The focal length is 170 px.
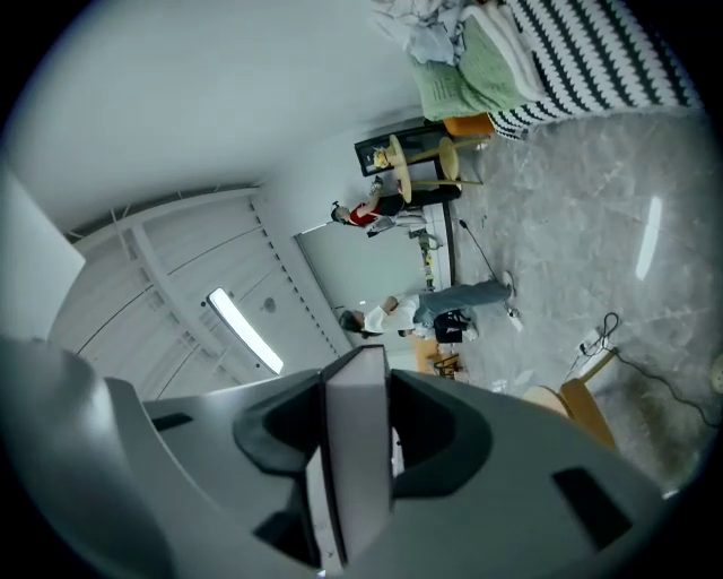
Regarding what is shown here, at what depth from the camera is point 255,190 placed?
6.395 ft

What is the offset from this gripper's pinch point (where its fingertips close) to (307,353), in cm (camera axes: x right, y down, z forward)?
(-92.8, 108.5, 252.3)

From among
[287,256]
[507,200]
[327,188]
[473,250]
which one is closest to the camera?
[507,200]

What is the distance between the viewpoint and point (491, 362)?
5.090ft

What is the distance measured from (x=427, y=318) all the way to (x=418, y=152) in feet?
4.694

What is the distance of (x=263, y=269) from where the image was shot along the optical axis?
2.139 m

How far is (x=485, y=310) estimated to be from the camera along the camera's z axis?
1.642 m

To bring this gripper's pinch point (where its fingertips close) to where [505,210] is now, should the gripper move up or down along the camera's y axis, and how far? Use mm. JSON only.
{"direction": "up", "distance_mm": 561}

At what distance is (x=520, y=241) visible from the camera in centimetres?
86.9

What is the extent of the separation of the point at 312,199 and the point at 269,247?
3.145ft

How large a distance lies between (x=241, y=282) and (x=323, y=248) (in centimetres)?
130.7

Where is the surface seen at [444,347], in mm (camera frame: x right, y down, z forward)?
(1460, 1162, 2864)

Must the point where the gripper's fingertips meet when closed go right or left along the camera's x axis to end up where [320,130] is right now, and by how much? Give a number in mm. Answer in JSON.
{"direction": "left", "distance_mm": 421}

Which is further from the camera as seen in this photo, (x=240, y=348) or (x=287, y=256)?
(x=287, y=256)

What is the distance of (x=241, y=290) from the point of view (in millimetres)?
1726

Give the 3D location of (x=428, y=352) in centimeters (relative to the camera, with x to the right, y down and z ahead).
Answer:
(129.4, 137.5, 321.2)

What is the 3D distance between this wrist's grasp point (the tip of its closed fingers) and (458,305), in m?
1.196

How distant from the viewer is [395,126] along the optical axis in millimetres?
1487

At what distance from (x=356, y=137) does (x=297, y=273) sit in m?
2.089

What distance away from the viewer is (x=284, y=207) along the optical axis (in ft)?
7.062

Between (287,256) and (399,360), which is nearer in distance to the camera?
(287,256)

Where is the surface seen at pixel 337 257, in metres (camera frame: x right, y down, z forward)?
(-0.438, -0.431, 2.693)

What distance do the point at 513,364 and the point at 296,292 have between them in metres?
2.974

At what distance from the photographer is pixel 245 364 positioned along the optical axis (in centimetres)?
151.7

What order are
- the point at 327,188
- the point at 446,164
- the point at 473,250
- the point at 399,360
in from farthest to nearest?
the point at 399,360
the point at 327,188
the point at 473,250
the point at 446,164

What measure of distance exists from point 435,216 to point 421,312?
1.475 meters

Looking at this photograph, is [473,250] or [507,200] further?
[473,250]
